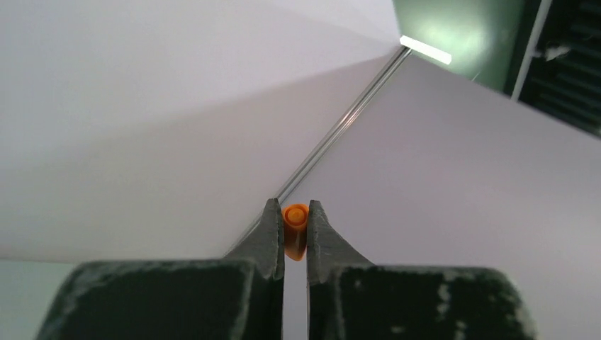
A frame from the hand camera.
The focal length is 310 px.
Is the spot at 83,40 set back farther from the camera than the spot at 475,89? nope
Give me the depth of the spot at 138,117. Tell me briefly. Estimated at 20.7 in.
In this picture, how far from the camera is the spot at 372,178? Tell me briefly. I'd estimate 35.3 in.
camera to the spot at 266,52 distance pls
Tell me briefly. Close to 24.6 in.
